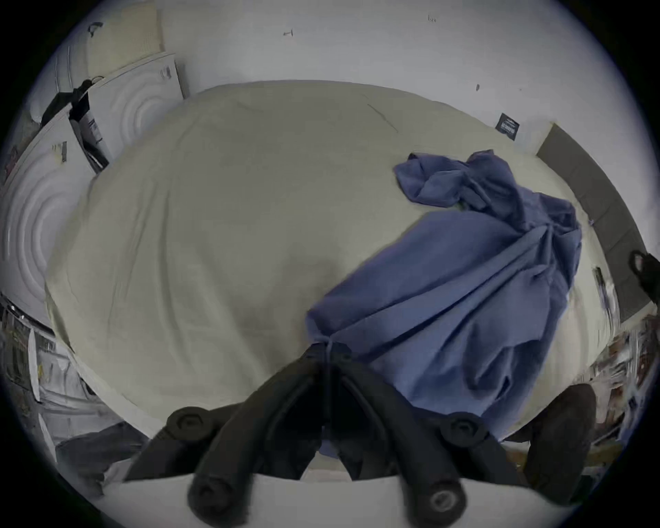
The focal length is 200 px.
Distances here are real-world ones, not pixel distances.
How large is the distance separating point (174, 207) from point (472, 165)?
37.7 cm

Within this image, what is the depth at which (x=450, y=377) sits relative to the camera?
11.9 centimetres

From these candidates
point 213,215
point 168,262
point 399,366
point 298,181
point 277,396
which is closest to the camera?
point 277,396

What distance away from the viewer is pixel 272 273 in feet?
0.491

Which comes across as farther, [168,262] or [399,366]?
[168,262]

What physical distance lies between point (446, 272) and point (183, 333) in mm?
230

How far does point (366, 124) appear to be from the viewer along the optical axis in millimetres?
296

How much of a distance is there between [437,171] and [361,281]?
0.178 m

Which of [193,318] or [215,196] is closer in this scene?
[193,318]

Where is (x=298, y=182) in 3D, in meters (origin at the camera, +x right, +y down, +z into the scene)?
(-0.035, -0.090, 0.199)

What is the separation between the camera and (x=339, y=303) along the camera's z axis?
139 mm

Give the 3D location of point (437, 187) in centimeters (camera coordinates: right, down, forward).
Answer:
(12.5, -9.0, 19.4)

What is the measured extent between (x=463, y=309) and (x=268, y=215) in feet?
0.643

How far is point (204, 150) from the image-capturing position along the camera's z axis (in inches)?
9.45

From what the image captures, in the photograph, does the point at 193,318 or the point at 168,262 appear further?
the point at 168,262

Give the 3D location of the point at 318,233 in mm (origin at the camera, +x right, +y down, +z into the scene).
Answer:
(-10, -27, 169)

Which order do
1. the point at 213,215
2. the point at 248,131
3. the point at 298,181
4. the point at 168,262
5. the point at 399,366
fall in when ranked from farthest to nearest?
the point at 248,131, the point at 298,181, the point at 213,215, the point at 168,262, the point at 399,366

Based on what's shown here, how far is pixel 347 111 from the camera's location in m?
0.331

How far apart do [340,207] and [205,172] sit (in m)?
0.195

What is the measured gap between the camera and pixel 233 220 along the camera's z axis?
17.2 cm

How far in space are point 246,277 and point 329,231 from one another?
8.1 centimetres

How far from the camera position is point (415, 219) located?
0.184 metres

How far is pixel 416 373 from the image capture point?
0.377ft
